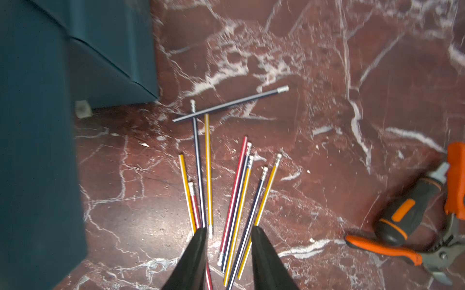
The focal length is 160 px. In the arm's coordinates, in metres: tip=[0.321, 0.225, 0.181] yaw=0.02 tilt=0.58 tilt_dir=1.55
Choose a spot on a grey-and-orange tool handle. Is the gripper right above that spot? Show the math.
Grey-and-orange tool handle: at (407, 208)
Going straight down, the gripper lands at: (226, 190)
Gap right in the image: about 0.262 m
Gap up in the image: about -0.019 m
Image right, in the arm's axes = (cos(yaw), sin(yaw)) = (cos(0.02), sin(0.02)) = (1.000, 0.020)
Image up, in the arm's axes = (-sin(yaw), cos(yaw)) = (-0.020, 1.000)
Move = gap right * image right + gap up * image up = 0.262 * (1.000, 0.020) + (-0.019) * (-0.020, 1.000) = (0.262, -0.014) m
Target = tip + move = (0.321, 0.225) + (0.262, -0.014) = (0.583, 0.211) m
Distance to move = sqrt(0.262^2 + (-0.014)^2) = 0.262 m
Lined up (within 0.02 m)? 0.262 >= 0.02, so no
